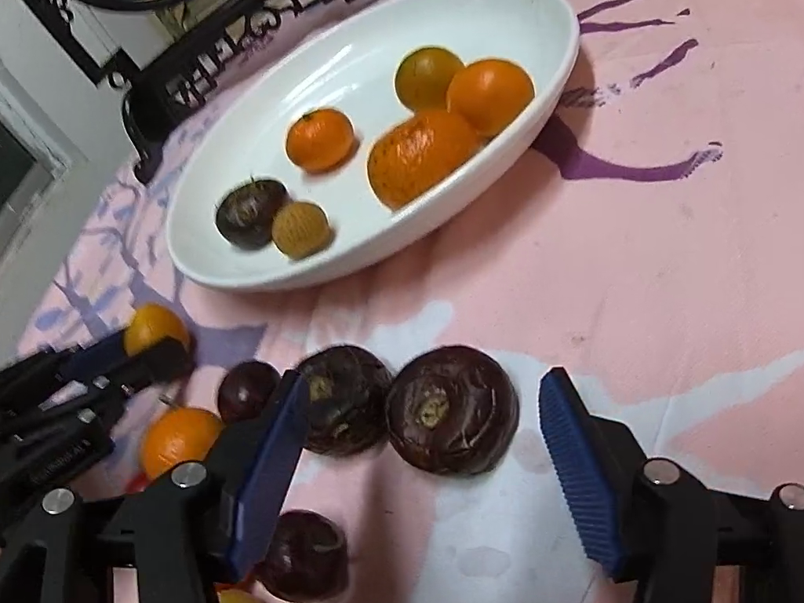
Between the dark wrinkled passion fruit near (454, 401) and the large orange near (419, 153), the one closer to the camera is the dark wrinkled passion fruit.
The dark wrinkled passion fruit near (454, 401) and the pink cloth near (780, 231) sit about 5 in from each other.
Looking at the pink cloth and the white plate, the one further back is the white plate.
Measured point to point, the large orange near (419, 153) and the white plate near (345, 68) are 8 in apart.
